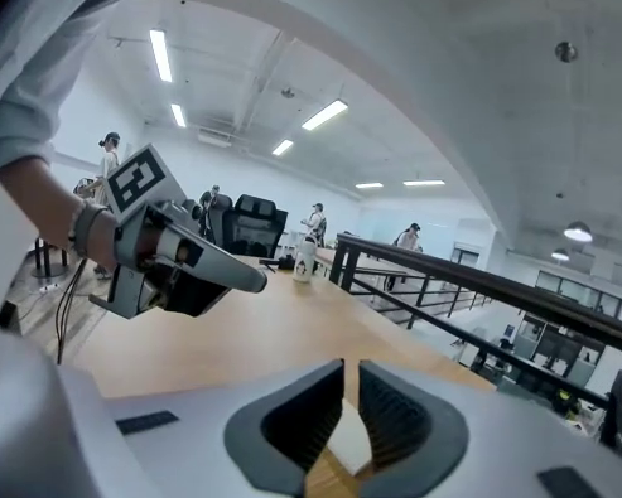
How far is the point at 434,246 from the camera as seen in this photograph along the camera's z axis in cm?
443.1

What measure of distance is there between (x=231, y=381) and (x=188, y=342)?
5.22 inches

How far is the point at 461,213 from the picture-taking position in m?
4.070

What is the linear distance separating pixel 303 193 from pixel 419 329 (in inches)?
219.84

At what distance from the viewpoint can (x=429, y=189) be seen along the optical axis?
15.797ft

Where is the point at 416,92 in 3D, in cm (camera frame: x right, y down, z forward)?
(73.0, -121.8, 107.9)

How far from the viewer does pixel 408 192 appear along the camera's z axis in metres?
5.277

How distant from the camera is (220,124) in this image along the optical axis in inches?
184.96

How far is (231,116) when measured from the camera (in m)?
4.391

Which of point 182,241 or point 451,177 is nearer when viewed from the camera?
point 182,241

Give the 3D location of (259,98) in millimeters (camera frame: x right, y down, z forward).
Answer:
(-1157, -3021, 3392)

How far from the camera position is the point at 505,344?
3857 millimetres

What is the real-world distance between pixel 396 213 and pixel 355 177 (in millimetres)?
1971

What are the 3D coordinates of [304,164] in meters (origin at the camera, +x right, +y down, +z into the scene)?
(-0.277, -2.878, 6.324)

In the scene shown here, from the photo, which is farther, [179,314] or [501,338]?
[501,338]

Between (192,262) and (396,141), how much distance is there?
5023 mm

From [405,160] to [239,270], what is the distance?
5666 millimetres

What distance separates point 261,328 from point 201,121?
20.176 ft

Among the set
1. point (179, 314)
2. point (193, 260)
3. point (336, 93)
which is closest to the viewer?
point (193, 260)

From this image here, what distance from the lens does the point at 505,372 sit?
3351 millimetres

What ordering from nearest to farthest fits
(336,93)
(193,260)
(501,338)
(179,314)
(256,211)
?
(193,260)
(179,314)
(256,211)
(336,93)
(501,338)

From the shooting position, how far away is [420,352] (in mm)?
420
